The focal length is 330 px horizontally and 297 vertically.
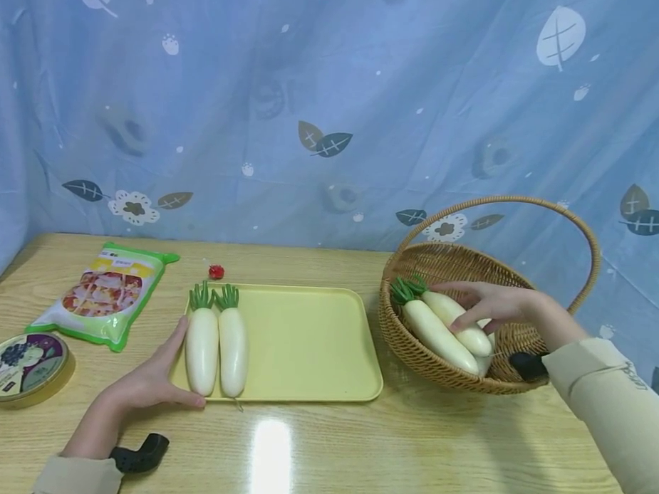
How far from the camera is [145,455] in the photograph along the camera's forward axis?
1.127 ft

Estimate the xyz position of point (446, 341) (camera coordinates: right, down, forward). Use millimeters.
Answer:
(152, 137, 458)

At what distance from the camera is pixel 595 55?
50.8cm

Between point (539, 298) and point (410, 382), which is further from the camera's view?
point (410, 382)

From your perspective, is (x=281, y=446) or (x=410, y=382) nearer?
(x=281, y=446)

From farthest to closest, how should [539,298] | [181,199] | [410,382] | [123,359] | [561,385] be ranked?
[181,199]
[410,382]
[123,359]
[539,298]
[561,385]

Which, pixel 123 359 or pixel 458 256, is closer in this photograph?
pixel 123 359

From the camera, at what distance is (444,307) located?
513 mm

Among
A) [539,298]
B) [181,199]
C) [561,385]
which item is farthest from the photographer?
[181,199]

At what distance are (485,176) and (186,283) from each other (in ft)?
1.927

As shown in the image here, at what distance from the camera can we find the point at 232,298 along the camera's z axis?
531mm

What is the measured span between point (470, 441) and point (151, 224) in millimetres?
652

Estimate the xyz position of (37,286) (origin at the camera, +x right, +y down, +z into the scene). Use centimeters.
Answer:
(-49.1, 7.3, 51.0)

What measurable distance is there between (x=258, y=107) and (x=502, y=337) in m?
0.559

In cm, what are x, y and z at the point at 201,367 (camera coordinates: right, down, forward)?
(-17.5, 18.1, 43.7)

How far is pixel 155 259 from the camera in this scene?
22.37 inches

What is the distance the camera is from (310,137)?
20.63 inches

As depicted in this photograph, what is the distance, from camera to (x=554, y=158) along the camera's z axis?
0.630 m

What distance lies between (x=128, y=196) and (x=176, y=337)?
1.013ft

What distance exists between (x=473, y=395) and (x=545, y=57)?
0.548 metres

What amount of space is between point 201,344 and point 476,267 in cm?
48.8

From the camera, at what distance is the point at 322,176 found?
23.19 inches

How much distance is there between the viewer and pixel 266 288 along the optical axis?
596mm
